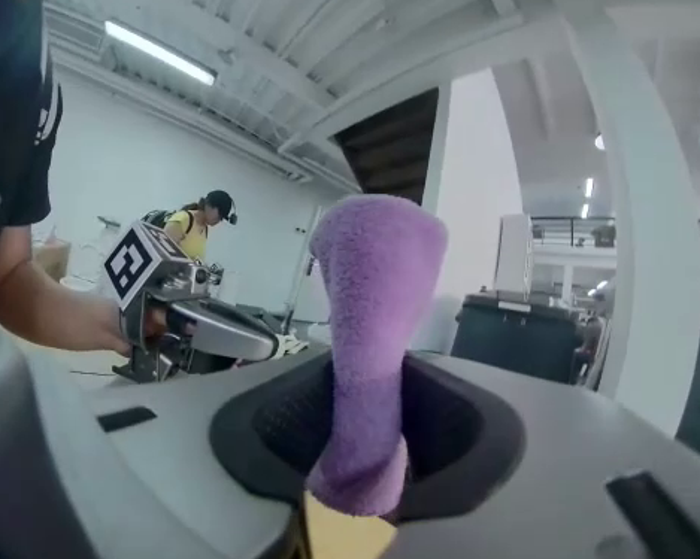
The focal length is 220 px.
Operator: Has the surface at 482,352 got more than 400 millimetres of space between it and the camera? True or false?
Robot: True
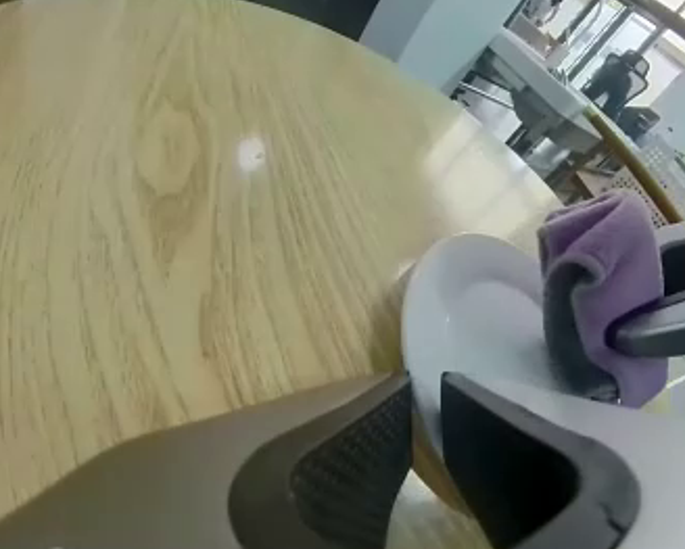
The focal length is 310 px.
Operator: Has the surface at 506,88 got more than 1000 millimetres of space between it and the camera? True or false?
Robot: False
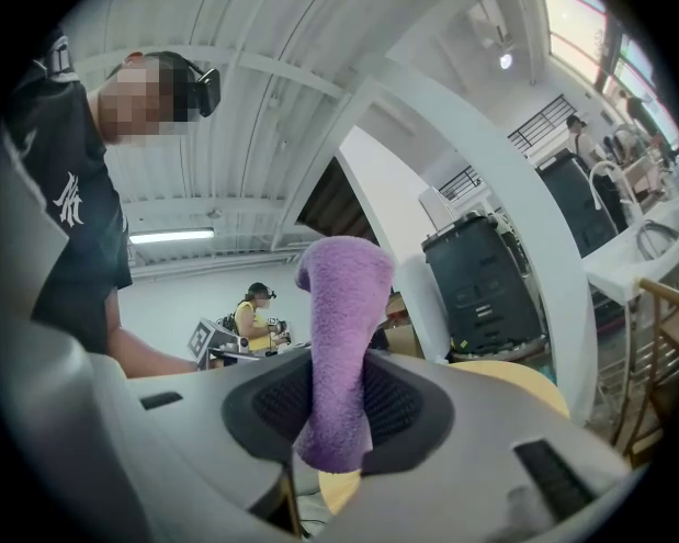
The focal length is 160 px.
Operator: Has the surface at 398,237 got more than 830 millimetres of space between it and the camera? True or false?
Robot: True
